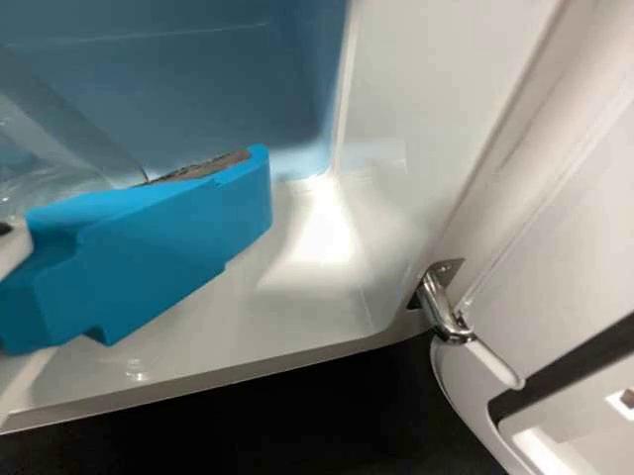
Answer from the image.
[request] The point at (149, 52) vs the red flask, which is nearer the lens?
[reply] I can't find the red flask in this picture.
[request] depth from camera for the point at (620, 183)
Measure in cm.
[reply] ~8 centimeters
